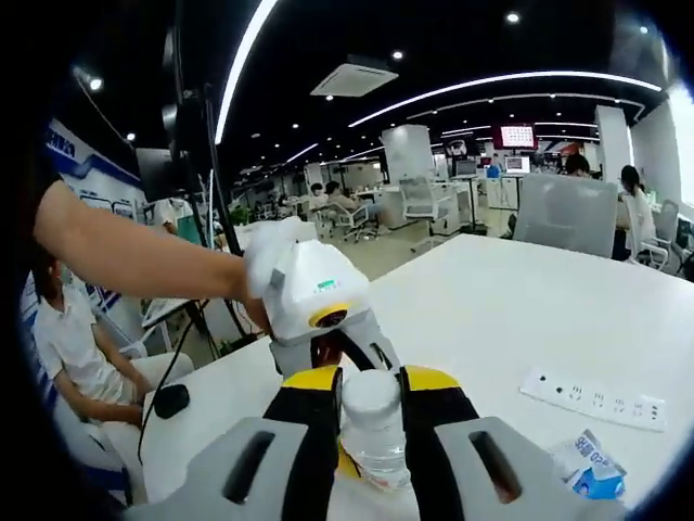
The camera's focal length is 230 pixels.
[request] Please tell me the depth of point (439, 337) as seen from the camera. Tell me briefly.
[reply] Along the camera's viewing axis, point (439, 337) is 0.385 meters out.
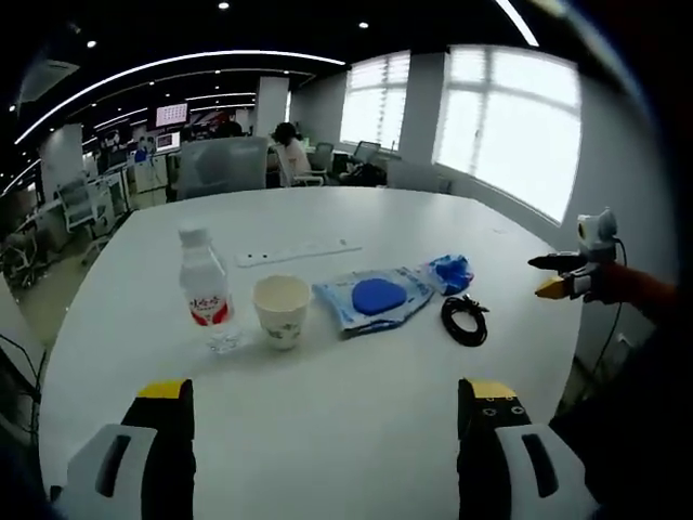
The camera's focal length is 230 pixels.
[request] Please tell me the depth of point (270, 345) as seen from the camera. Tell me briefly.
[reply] Along the camera's viewing axis, point (270, 345) is 0.299 meters out.
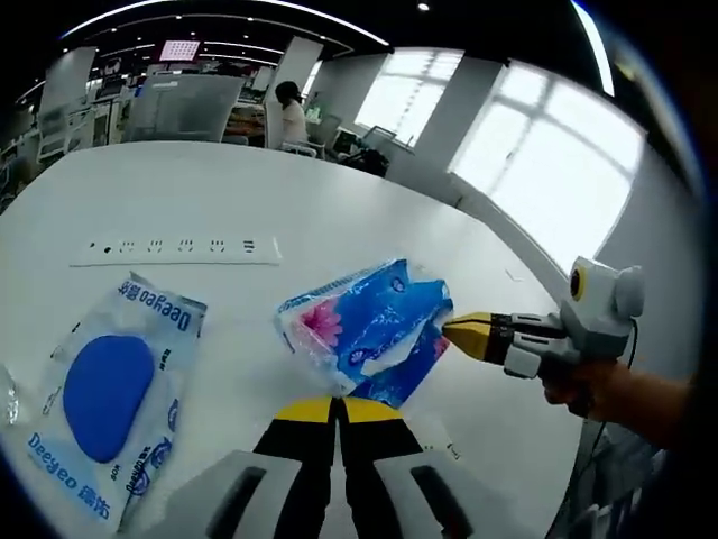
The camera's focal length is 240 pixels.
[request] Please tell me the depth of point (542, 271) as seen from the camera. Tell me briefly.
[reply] Along the camera's viewing axis, point (542, 271) is 1.652 meters out.
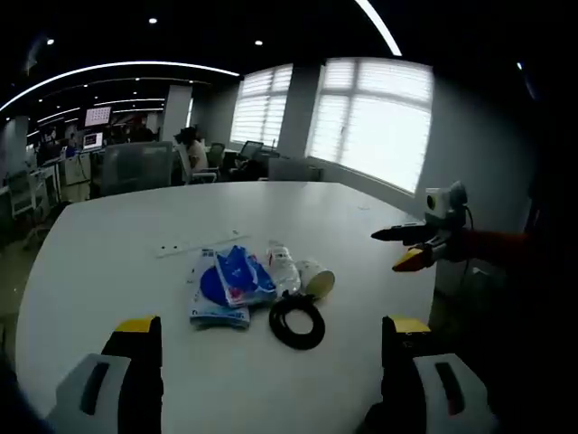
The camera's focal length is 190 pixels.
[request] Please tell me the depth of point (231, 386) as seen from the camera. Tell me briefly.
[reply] Along the camera's viewing axis, point (231, 386) is 0.200 meters out.
